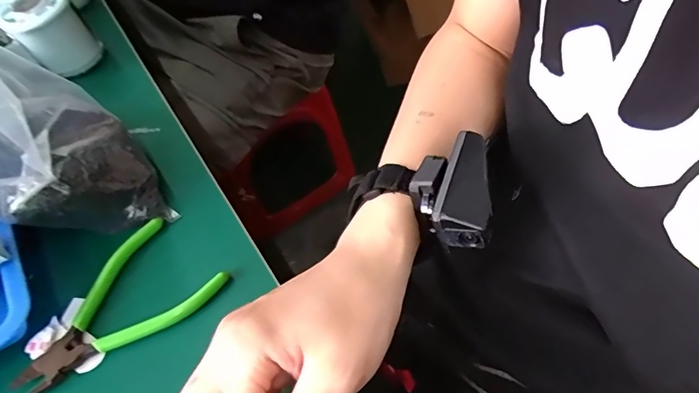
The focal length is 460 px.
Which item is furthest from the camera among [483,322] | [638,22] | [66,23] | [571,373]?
[66,23]

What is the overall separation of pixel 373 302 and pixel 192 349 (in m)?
0.141

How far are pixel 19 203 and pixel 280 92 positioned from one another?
0.491 metres

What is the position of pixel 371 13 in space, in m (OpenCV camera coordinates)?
(0.067, -0.516, 1.308)

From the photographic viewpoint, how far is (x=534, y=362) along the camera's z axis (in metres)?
0.289

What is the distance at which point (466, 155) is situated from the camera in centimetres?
25.6

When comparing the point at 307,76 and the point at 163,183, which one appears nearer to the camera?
the point at 163,183

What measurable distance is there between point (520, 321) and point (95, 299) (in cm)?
27.7

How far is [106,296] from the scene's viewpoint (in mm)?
313

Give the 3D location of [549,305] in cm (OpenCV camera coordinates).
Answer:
(13.0, 7.1, 28.1)

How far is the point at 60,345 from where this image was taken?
0.292m

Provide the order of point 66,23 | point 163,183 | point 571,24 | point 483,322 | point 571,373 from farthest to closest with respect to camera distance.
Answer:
point 66,23 → point 163,183 → point 483,322 → point 571,373 → point 571,24

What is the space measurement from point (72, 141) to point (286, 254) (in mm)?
205

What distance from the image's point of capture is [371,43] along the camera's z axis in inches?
52.44

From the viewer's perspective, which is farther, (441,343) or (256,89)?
(256,89)

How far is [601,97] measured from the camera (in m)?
0.250

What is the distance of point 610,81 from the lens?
237mm

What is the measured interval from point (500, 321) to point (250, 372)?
0.180 meters

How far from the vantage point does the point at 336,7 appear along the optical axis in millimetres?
815

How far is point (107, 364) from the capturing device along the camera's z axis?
11.51 inches

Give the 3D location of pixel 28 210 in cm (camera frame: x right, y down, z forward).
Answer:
(-19.4, 0.9, 30.2)

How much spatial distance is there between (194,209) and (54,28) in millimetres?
211

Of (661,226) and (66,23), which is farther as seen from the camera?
(66,23)
